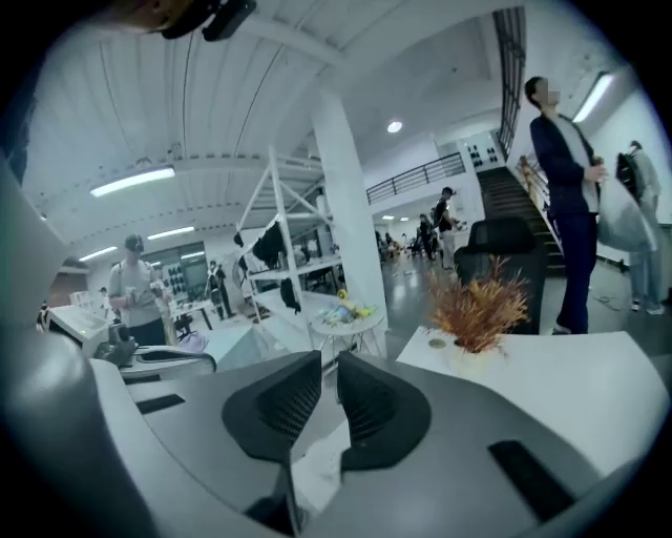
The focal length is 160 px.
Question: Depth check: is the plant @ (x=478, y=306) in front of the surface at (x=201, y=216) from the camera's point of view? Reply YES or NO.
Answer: YES.

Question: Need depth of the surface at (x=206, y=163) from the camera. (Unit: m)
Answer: Approx. 1.58 m.

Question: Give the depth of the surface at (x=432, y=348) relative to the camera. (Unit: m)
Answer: Approx. 0.42 m.

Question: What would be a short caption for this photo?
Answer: People in a busy white workspace

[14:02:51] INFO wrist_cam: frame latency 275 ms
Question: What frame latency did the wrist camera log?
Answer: 275 ms

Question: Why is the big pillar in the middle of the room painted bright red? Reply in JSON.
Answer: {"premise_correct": false, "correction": "The pillar is white, not bright red."}

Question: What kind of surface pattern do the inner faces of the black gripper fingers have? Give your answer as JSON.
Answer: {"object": "black gripper fingers", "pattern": "ridged or ribbed"}

